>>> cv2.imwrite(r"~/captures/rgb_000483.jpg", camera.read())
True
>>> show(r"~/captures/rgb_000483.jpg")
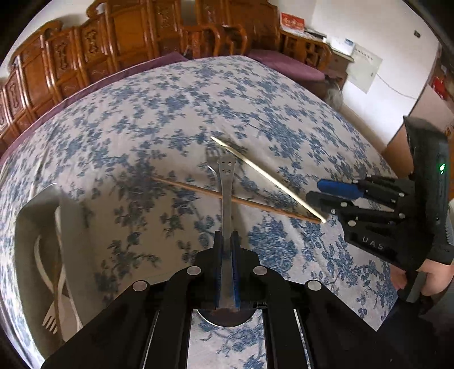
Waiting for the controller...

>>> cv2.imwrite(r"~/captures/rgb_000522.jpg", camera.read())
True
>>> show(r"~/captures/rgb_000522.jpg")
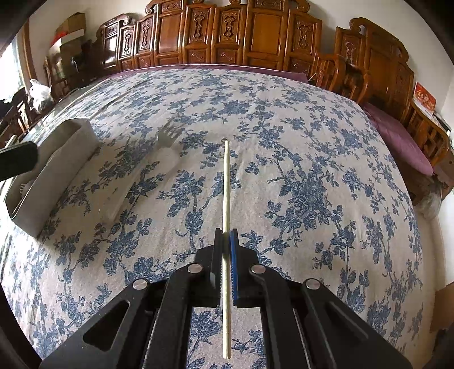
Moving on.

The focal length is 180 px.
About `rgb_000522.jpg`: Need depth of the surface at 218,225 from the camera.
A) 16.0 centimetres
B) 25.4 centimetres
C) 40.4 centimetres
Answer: A
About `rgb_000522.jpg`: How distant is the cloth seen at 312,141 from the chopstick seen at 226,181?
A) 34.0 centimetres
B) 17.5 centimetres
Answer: B
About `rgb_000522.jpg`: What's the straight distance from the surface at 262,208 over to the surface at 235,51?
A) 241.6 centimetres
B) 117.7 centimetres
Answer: B
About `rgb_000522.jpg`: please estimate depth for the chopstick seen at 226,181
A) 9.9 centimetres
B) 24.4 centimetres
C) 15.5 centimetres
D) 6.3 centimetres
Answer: C
